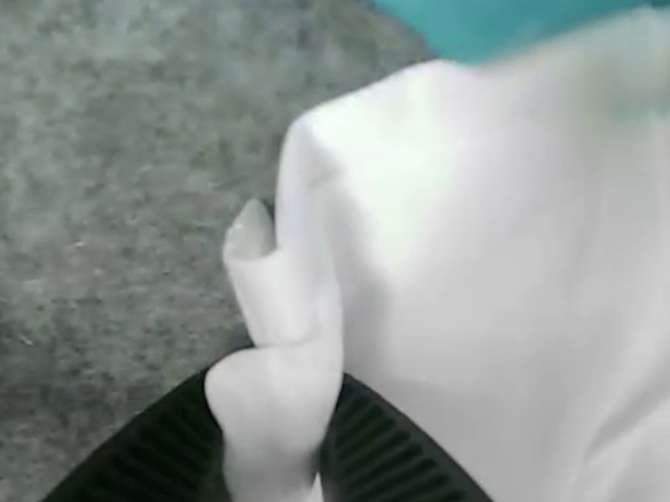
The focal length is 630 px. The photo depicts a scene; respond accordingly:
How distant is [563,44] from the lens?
3.48 inches

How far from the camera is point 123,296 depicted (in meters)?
0.110

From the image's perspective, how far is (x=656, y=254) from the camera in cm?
10.1

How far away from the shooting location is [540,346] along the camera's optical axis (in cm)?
10.9

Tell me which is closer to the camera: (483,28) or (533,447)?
(483,28)

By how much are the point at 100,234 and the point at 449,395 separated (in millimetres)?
66

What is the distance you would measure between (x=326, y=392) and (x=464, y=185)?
0.041 metres

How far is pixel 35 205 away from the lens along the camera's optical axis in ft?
0.333

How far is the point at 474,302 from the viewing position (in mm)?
105

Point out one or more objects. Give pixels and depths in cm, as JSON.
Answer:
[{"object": "white shirt", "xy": [539, 277], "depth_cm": 10.3}]

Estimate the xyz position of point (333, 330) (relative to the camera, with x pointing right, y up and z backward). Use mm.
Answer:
(0, -13, -105)

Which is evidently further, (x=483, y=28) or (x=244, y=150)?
(x=244, y=150)

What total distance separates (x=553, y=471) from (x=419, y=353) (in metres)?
0.037

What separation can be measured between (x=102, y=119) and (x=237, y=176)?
2.1 centimetres

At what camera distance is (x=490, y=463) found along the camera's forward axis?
0.119 meters

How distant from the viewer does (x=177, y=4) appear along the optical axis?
87 millimetres

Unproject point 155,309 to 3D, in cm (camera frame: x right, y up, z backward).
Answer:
(-3.1, -1.0, -11.1)
